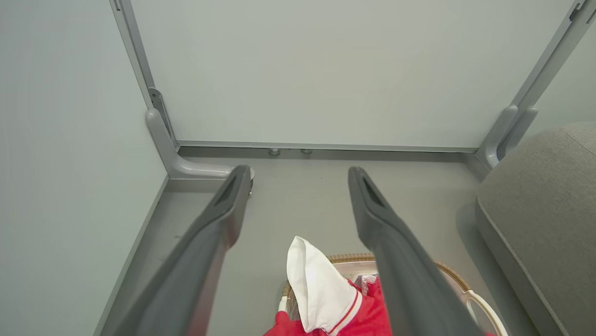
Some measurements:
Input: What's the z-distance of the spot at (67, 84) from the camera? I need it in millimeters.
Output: 290 millimeters
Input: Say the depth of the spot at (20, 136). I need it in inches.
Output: 9.3 inches
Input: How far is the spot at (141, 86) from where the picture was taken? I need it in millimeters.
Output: 461 millimeters
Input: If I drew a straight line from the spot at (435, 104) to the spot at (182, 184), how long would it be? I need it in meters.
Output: 0.735 meters
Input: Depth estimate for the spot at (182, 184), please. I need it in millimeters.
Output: 684 millimeters
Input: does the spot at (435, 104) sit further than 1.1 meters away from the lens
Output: no
